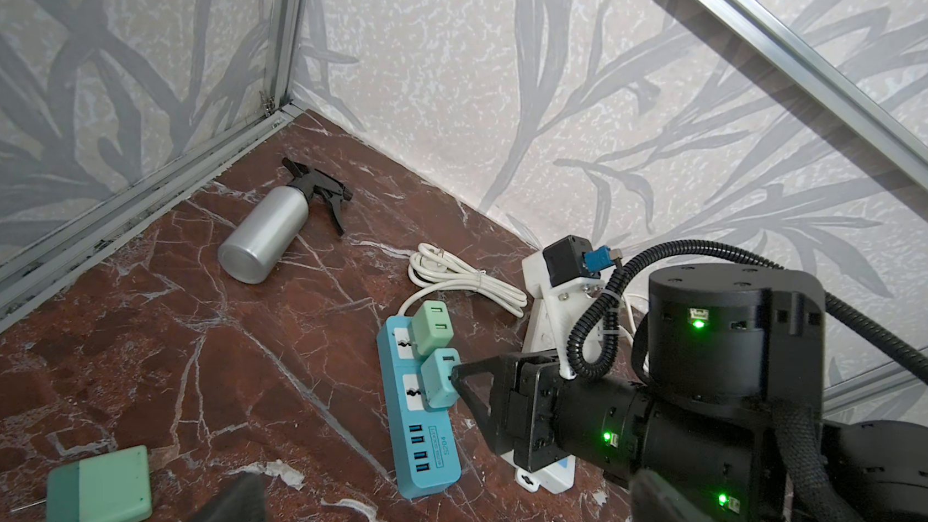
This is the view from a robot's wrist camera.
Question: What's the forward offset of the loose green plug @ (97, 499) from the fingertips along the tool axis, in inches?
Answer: About 3.4 in.

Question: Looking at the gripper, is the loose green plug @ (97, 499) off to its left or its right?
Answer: Left for the loose green plug @ (97, 499).

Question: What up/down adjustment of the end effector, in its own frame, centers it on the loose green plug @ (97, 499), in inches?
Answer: Move the gripper 4.8 in down.

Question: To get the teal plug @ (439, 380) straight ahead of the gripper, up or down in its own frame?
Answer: You'd move down.

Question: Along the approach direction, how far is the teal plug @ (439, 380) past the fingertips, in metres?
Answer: 0.197 m or so.

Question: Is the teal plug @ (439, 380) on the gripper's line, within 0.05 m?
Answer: nope

